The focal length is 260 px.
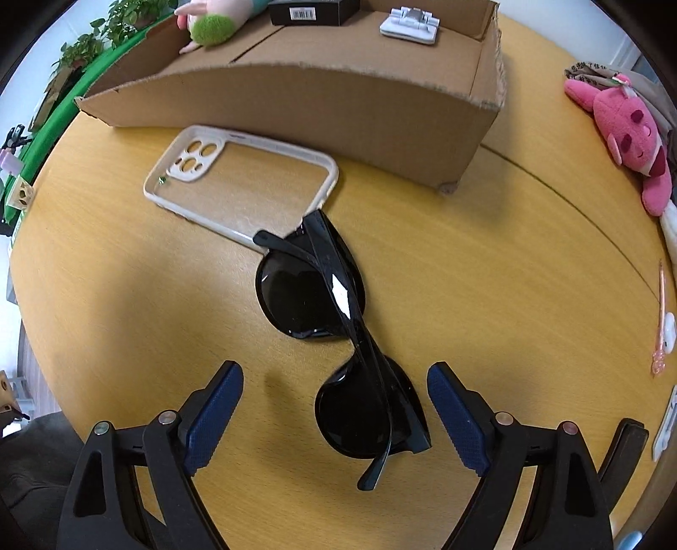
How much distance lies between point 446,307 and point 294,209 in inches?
4.55

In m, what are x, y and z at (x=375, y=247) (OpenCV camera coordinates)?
(0.024, -0.026, 0.159)

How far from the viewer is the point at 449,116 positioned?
0.298 feet

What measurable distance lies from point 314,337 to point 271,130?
0.505ft

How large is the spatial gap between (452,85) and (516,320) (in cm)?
21.6

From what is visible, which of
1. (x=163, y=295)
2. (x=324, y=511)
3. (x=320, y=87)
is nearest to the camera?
(x=320, y=87)

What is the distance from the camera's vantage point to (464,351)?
0.143 meters

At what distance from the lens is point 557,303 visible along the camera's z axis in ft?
0.464

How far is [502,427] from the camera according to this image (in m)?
0.064

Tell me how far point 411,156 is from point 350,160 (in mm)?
51

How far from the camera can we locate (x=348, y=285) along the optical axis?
129 millimetres

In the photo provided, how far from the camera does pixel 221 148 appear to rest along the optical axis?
0.180 meters

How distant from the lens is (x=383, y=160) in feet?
0.509

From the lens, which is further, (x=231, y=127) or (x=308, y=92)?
(x=231, y=127)

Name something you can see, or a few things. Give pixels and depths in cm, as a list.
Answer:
- tray (339,110): 12.0 cm
- phone case (241,182): 17.2 cm

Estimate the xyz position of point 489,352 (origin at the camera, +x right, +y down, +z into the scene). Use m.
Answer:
(0.097, 0.039, 0.141)

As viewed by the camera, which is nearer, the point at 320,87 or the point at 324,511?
the point at 320,87

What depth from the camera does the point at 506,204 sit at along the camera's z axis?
0.160 meters
